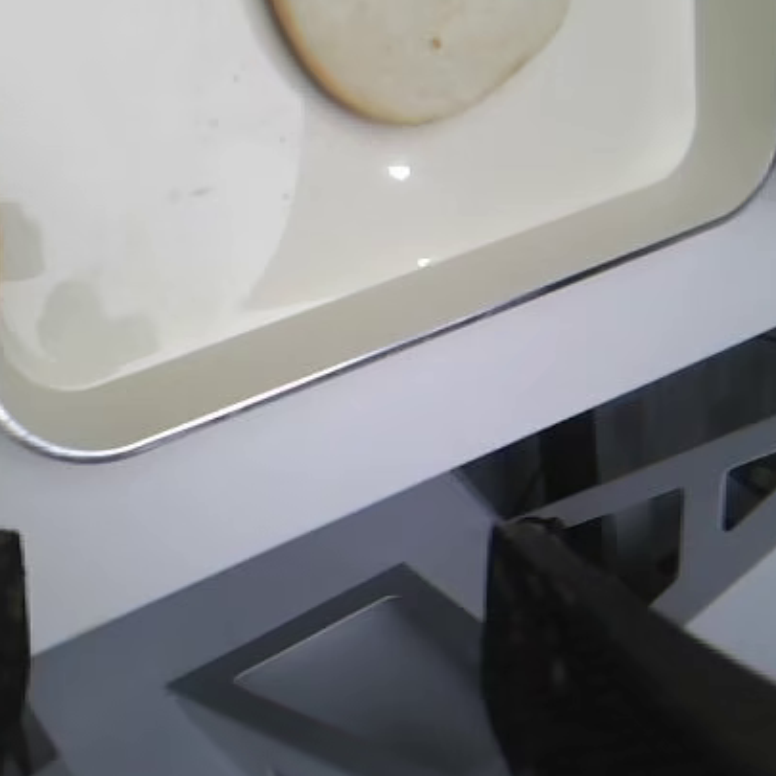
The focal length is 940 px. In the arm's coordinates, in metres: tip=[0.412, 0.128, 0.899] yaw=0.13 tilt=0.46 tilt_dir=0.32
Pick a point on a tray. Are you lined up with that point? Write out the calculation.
Tray: at (221, 240)
Where the gripper would land: (20, 361)
Offset right in the picture ≈ 0.055 m
Offset up in the picture ≈ 0.026 m
Picture right, in the arm's axes = (cos(yaw), sin(yaw)) = (cos(0.13), sin(0.13)) = (0.992, 0.130)
Picture up, in the arm's axes = (-sin(yaw), cos(yaw)) = (-0.130, 0.992)
Move = offset right × picture right + offset up × picture up = 0.055 × (0.992, 0.130) + 0.026 × (-0.130, 0.992) = (0.051, 0.033) m
Goal = tip + move = (0.412, 0.128) + (0.051, 0.033) = (0.463, 0.161) m
Length of the move = √(0.051² + 0.033²) = 0.061 m
Lined up (within 0.02 m)? 0.061 ≥ 0.02, so no
